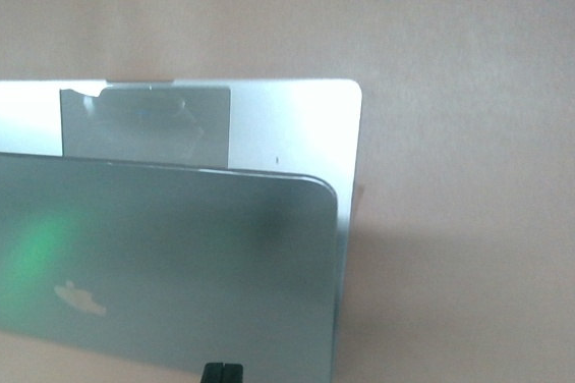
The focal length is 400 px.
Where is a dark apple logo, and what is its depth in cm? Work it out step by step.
Position in the image: (80, 299)
Edge pixels: (57, 285), (104, 314)
Span in pixels = sqrt((104 - 57)^2 + (314 - 285)^2) = 55 px
Physical span ≈ 4.4 cm
Distance = focal length * physical span / span in pixels = 400 * 4.4 / 55 = 32.0 cm
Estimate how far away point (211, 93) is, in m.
0.26
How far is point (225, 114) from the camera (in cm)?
25.5
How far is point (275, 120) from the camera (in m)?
0.25
